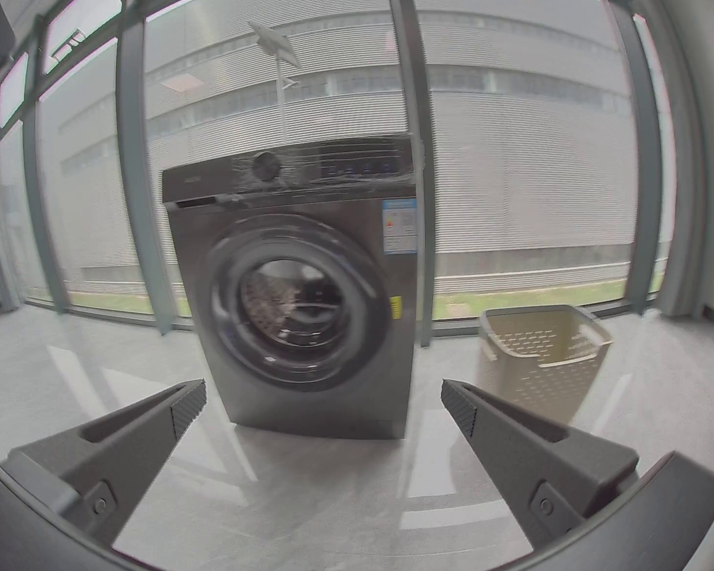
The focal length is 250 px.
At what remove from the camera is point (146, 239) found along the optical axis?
109.7cm

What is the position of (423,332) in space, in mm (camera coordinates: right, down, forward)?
(311, 219, 1186)

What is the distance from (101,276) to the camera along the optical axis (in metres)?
1.34

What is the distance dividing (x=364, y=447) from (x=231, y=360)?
1.574 feet

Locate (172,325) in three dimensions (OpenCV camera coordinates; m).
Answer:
(-1.136, 0.284, 1.333)

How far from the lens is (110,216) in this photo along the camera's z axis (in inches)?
45.75

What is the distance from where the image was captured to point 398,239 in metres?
0.51

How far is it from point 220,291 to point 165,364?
871mm

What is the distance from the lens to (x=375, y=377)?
641mm

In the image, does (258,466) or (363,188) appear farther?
(258,466)

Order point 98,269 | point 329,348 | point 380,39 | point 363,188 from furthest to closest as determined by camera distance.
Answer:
point 98,269
point 380,39
point 329,348
point 363,188

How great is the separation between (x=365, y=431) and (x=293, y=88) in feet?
4.52

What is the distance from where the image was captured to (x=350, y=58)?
0.86 metres

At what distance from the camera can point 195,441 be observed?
0.69 meters

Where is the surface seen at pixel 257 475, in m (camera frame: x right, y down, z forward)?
(-0.266, 0.566, 0.616)

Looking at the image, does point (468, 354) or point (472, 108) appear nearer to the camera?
point (472, 108)

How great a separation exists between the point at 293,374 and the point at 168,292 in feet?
3.87

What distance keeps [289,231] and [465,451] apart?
0.80m

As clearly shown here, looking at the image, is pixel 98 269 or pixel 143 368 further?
pixel 98 269

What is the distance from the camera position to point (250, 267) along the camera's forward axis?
547 millimetres

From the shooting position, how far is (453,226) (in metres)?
1.08

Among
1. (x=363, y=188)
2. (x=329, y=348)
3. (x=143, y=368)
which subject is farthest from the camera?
(x=143, y=368)

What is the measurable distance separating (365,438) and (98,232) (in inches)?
81.67
